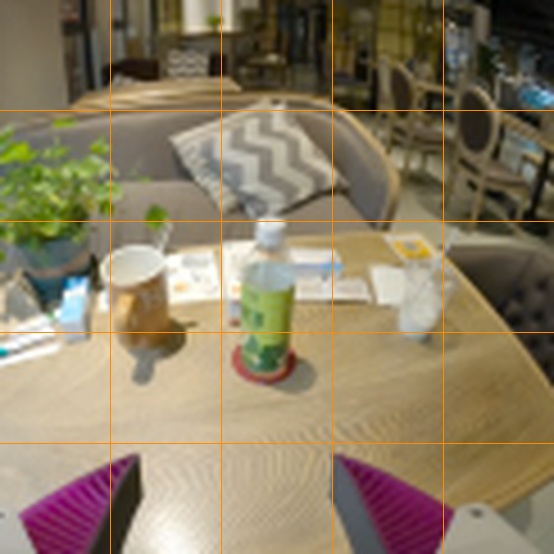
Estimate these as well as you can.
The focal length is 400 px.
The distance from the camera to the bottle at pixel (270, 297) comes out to 0.441 m.
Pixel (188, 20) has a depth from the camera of 4.146 m.
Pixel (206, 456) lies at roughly 0.418 m from the camera.
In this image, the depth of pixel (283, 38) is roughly 5.397 m.
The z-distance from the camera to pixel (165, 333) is 0.569 m.
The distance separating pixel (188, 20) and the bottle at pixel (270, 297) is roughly 5.066 m.
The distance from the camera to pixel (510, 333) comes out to 0.628 m.
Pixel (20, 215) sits 0.519 m from the camera.
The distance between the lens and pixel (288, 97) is 1.578 m.
